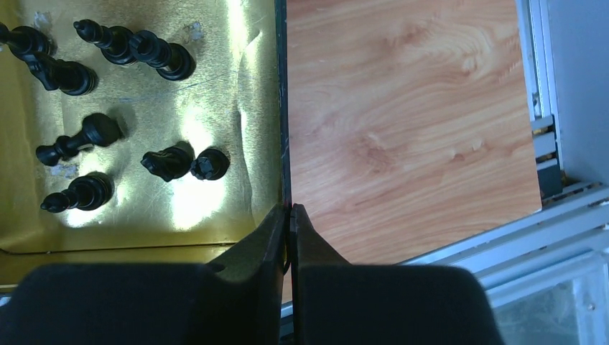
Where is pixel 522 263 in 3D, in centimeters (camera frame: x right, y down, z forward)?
(23.6, 9.9, 32.7)

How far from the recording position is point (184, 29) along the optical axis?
0.165 m

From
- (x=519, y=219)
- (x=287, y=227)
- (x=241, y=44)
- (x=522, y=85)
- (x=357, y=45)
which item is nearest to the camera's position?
(x=287, y=227)

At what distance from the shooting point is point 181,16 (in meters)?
0.165

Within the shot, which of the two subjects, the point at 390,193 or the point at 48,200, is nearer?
the point at 48,200

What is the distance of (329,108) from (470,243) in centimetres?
20.2

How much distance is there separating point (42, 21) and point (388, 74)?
241 mm

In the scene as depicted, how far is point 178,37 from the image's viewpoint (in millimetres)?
165

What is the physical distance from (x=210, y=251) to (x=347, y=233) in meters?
0.148

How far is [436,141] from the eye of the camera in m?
0.285

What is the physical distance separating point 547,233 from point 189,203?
1.178 ft

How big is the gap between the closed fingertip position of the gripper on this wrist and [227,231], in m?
0.053

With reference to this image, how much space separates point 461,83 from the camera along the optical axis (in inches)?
10.93

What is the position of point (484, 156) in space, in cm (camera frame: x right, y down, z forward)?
(17.6, -1.4, 29.5)

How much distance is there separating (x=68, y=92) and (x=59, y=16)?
4.4 cm

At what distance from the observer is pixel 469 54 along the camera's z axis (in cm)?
27.3

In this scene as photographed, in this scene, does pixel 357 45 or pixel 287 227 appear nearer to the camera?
pixel 287 227

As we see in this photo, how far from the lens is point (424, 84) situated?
273 millimetres

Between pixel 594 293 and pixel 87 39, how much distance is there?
0.514 m

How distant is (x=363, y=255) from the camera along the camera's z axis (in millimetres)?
299

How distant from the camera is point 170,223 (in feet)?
0.596

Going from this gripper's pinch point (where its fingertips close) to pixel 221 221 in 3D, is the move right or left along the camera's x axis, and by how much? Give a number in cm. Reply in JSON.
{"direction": "left", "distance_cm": 4.1}

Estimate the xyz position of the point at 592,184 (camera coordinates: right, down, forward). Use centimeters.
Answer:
(31.1, 1.5, 32.7)

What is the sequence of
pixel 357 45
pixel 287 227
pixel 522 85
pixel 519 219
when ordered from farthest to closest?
pixel 519 219
pixel 522 85
pixel 357 45
pixel 287 227

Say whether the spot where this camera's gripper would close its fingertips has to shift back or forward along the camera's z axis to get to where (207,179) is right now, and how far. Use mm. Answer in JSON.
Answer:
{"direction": "forward", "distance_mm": 19}

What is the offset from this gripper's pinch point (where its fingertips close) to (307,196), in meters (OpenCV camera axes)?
(0.011, 0.004, 0.130)
